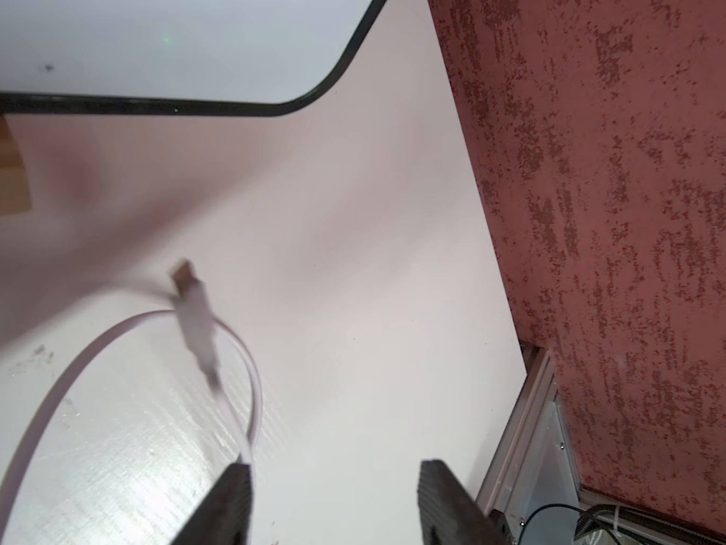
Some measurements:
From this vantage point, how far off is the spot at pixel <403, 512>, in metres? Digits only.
0.272
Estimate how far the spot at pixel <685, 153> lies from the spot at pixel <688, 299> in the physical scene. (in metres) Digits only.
0.142
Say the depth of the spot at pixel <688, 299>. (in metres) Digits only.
0.382
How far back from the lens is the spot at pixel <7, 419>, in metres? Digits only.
0.112
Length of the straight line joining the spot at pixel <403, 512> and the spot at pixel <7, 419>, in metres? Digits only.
0.251
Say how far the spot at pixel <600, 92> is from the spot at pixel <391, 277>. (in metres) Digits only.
0.250
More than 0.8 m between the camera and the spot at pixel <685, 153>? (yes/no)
No.
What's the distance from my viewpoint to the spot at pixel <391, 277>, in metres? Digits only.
0.266
